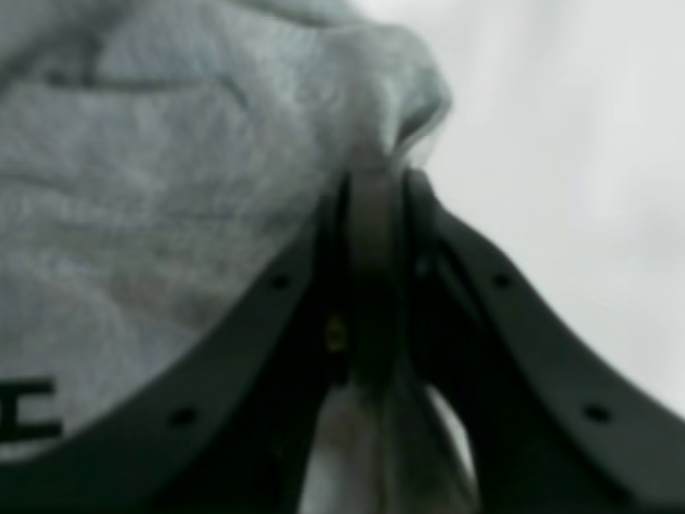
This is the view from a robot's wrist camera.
**Depth to pixel [657, 479], please. Round it.**
5 centimetres.

**which is nearer, pixel [593, 128] or pixel [504, 282]**
Pixel [504, 282].

**Find the distance between pixel [500, 163] and the camera. Round it.**
19 centimetres.

**Camera-to-pixel [553, 59] range? Round it.**
20 centimetres.

